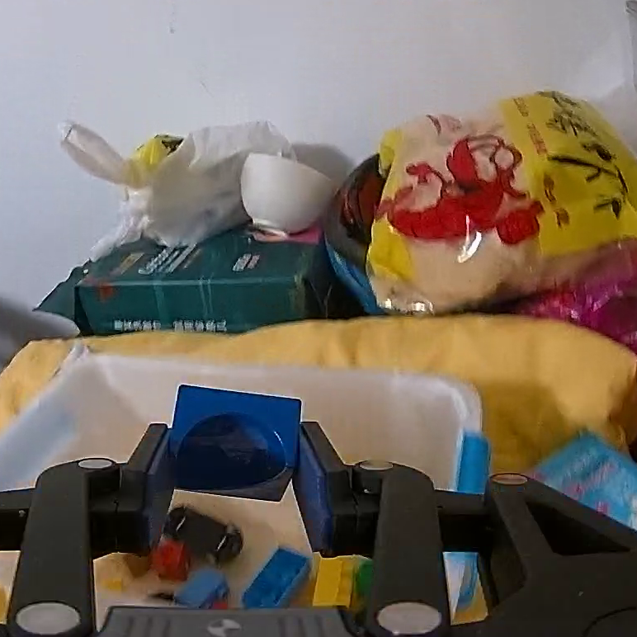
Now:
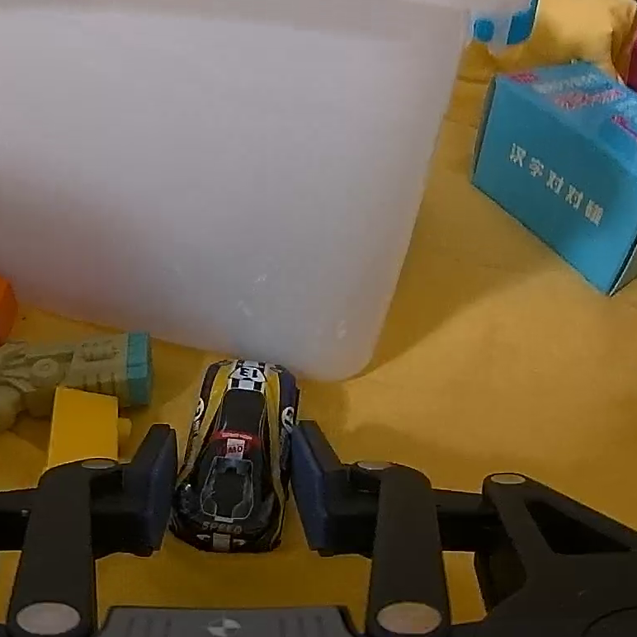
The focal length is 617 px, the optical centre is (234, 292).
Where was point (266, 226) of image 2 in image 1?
out of view
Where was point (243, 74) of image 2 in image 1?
out of view
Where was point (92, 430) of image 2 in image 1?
out of view
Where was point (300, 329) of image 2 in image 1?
out of view
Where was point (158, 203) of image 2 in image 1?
out of view
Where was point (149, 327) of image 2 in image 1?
out of view
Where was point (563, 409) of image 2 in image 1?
out of view
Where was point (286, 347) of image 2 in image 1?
out of view
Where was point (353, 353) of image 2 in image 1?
out of view
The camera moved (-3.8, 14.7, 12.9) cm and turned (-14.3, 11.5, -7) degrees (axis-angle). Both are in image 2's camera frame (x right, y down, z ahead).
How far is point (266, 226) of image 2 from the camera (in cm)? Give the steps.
Same point in image 1: out of view, so can't triangulate
Depth ≈ 16.1 cm
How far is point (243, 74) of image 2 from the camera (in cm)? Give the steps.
Same point in image 1: out of view, so can't triangulate
Depth ≈ 13.0 cm
